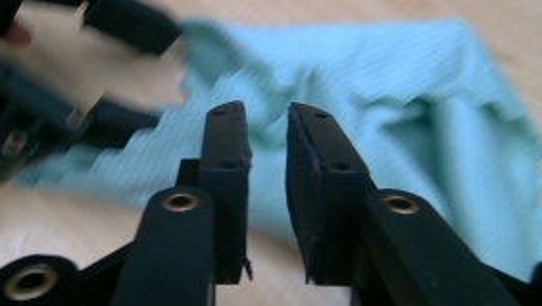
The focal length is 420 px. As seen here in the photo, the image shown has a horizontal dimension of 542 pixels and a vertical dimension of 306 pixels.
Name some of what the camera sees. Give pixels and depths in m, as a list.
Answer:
- cloth (419, 116): 0.179 m

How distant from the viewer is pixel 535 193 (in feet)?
0.590

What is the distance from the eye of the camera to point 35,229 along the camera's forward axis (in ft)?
0.509

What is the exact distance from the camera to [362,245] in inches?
2.92

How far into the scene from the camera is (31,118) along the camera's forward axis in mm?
119

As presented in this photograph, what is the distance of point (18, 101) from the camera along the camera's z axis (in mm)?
115

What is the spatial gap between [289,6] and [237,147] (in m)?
0.159

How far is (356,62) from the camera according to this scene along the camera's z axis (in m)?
0.173

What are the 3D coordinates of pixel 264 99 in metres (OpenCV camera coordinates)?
(-0.003, -0.023, 0.173)

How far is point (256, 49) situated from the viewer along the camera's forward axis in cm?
17.4

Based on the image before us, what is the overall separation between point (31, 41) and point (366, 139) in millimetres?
163

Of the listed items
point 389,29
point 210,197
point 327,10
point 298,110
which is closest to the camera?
point 210,197

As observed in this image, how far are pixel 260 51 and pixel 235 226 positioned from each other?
0.364 feet

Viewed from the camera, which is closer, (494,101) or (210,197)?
(210,197)

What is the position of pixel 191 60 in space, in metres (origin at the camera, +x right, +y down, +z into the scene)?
(-0.039, -0.045, 0.197)

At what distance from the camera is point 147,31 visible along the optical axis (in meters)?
0.183

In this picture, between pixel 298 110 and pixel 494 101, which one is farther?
pixel 494 101

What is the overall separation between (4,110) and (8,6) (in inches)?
2.63
